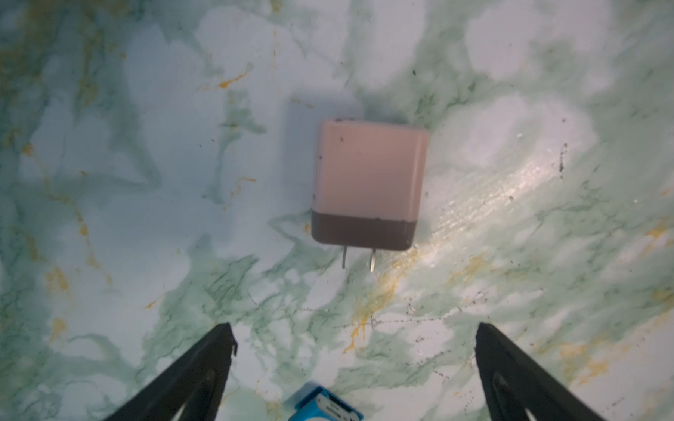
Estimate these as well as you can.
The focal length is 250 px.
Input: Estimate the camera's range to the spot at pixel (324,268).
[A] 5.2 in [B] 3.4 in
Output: [A] 5.2 in
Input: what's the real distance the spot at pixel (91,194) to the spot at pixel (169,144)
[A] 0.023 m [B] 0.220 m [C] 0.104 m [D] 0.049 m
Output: [D] 0.049 m
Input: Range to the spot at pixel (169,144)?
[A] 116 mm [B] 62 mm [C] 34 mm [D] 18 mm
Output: [A] 116 mm
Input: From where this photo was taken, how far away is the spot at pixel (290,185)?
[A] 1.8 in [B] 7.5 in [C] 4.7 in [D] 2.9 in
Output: [C] 4.7 in
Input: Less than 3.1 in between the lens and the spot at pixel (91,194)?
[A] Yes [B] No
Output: [B] No
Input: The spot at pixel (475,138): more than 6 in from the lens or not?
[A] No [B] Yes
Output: [A] No
